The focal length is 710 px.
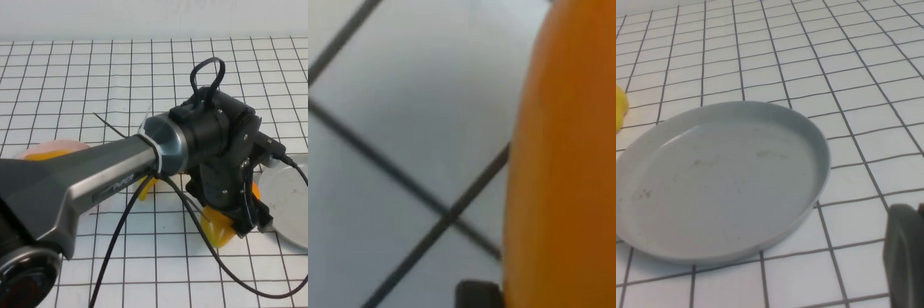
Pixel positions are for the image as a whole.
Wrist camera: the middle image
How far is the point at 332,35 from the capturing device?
158 mm

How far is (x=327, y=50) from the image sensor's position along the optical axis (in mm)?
158

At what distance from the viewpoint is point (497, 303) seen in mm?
101

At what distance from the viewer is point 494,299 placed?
0.337 ft
